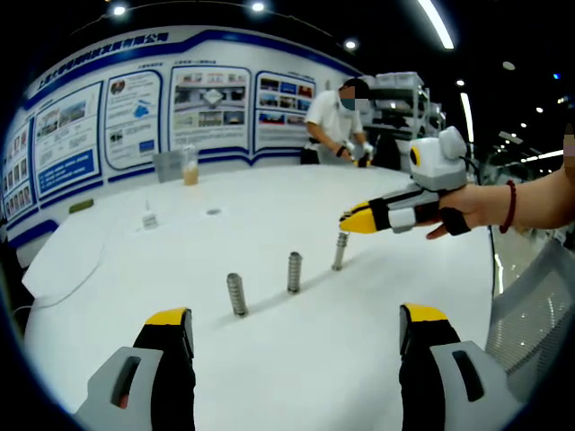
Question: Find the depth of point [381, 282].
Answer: The camera is separated from point [381, 282] by 0.25 metres.

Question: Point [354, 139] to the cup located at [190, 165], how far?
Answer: The segment joining point [354, 139] and the cup located at [190, 165] has a length of 1.42 metres.

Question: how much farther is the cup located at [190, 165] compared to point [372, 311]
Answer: From the camera, the cup located at [190, 165] is more distant than point [372, 311] by 0.51 metres.

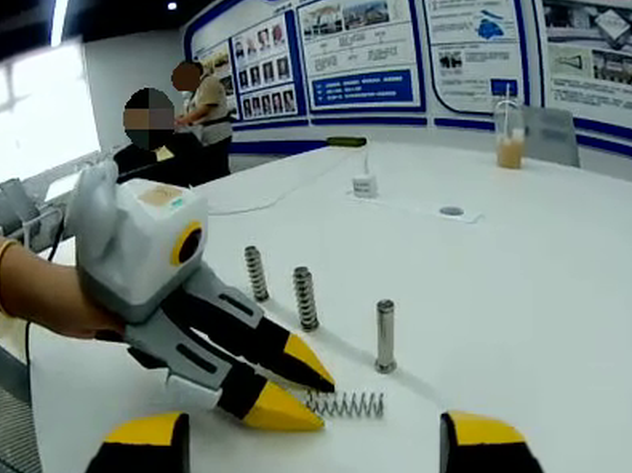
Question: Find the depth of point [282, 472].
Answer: The camera is separated from point [282, 472] by 0.16 metres.

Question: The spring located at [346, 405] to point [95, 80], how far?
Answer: The segment joining the spring located at [346, 405] and point [95, 80] has a length of 5.06 metres.

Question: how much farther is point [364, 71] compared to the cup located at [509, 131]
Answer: From the camera, point [364, 71] is more distant than the cup located at [509, 131] by 1.72 metres.

